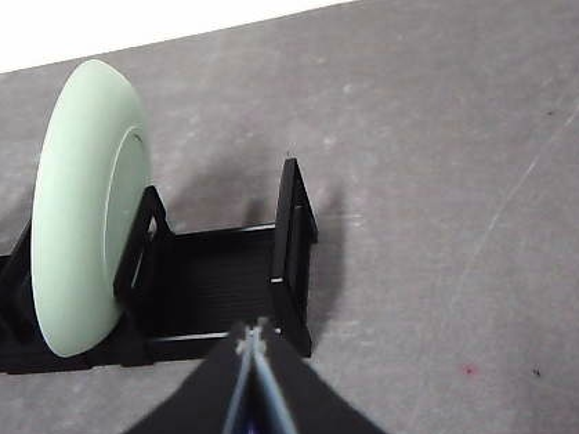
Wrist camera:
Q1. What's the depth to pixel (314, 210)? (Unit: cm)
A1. 52.3 cm.

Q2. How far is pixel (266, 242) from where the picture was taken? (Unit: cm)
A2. 49.6 cm.

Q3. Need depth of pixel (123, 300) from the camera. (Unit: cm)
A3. 40.4 cm.

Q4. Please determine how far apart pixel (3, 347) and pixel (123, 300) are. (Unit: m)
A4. 0.126 m.

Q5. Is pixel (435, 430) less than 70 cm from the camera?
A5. Yes.

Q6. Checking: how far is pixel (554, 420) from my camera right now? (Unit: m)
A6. 0.354 m.

